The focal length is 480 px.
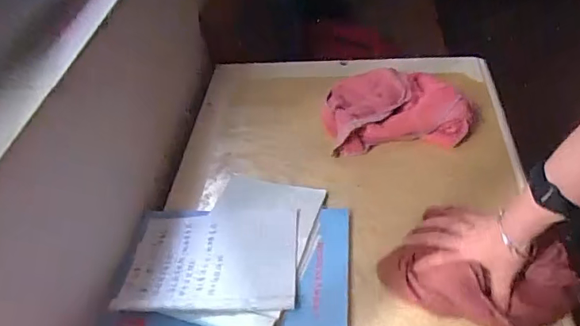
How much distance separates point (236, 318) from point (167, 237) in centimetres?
16.0

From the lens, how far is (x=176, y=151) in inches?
33.92

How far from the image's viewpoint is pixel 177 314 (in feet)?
1.85

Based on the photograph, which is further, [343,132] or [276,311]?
[343,132]

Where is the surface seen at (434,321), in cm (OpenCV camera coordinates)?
(16.4, 17.8, 53.1)

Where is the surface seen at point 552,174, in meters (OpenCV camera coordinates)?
(0.255, 0.011, 0.442)

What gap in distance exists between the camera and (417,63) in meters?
0.89

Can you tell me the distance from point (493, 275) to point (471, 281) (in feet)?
0.08

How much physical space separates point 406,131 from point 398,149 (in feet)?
0.10

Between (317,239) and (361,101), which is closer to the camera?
(317,239)

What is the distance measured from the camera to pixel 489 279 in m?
0.53

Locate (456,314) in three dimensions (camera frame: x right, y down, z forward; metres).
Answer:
(0.189, 0.171, 0.529)

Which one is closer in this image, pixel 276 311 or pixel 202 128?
pixel 276 311

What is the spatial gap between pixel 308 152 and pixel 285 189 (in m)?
0.09

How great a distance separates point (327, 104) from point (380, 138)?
113 millimetres

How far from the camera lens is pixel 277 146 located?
772 mm

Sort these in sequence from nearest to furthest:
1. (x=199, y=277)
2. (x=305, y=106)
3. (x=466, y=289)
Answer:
(x=466, y=289) → (x=199, y=277) → (x=305, y=106)

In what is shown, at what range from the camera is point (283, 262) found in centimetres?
60.6

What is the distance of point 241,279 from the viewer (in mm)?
592

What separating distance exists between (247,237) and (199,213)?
0.271ft

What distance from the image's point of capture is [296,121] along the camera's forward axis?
798 millimetres

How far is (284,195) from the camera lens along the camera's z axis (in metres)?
0.68

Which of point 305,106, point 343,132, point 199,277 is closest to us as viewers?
point 199,277
